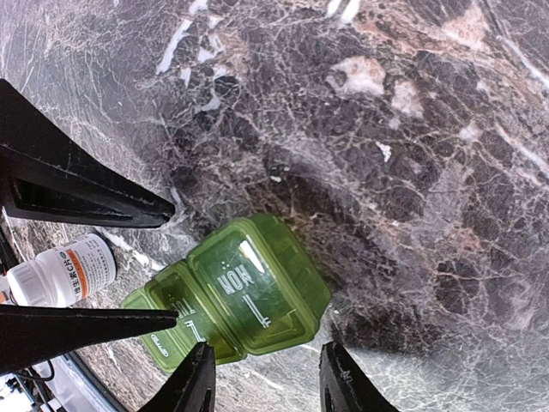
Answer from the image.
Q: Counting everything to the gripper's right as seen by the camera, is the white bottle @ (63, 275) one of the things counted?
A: no
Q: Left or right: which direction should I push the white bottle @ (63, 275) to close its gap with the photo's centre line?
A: right
